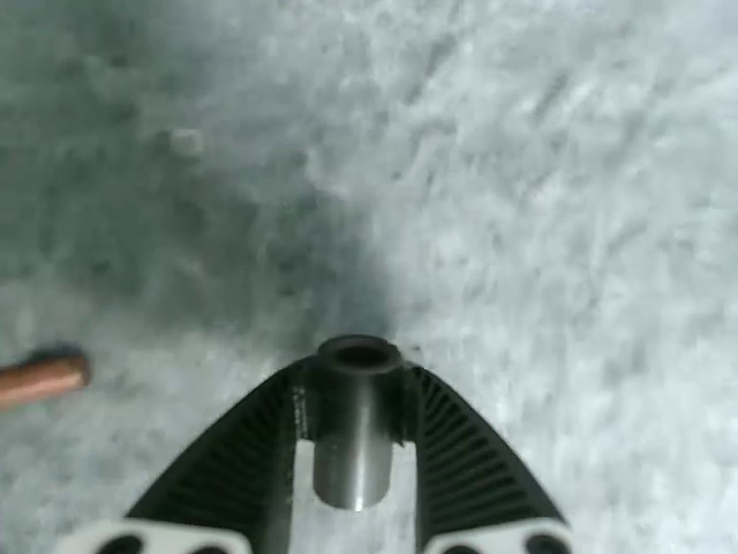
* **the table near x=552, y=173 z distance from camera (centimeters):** 12
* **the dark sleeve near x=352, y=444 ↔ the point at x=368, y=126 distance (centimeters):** 7
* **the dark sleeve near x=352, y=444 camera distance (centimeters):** 11
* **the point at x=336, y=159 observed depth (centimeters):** 12
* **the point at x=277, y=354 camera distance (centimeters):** 14
